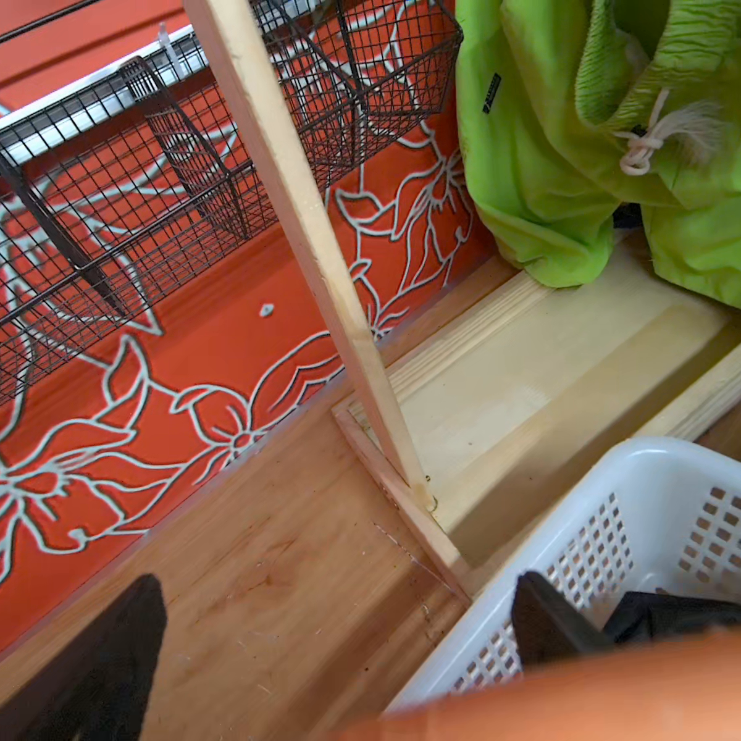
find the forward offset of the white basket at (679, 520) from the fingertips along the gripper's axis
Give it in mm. About 140 millimeters.
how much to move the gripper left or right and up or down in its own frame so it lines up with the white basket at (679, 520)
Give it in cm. Move the gripper 23.2 centimeters to the right and 12.9 centimeters down.
